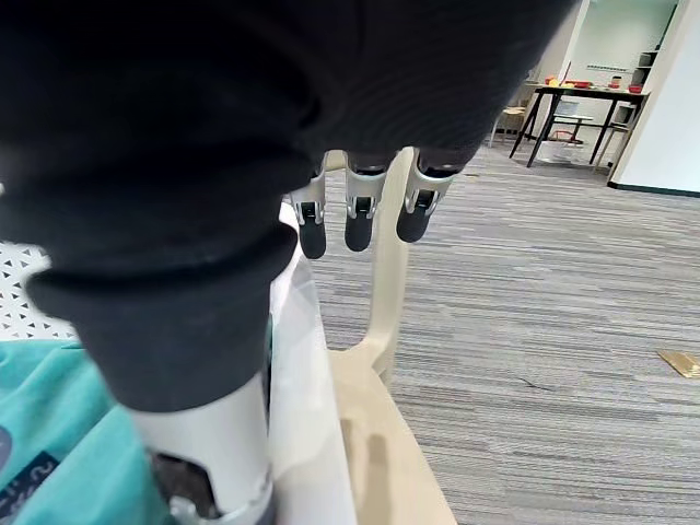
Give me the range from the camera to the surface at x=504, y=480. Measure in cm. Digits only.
64.4
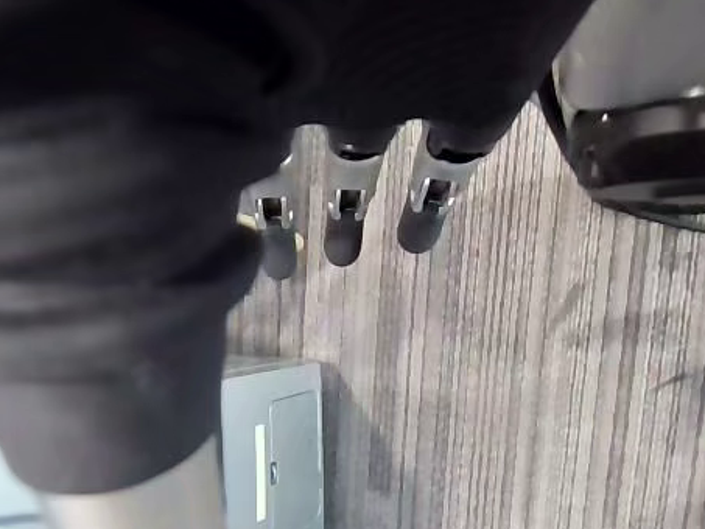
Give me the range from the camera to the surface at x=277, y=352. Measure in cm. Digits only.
63.4
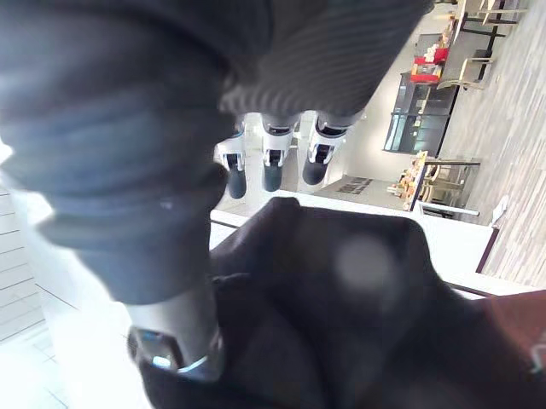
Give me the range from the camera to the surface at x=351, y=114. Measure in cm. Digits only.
11.0
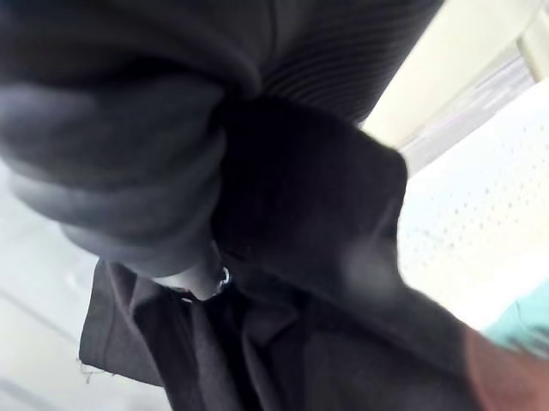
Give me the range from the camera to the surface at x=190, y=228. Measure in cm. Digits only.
6.8
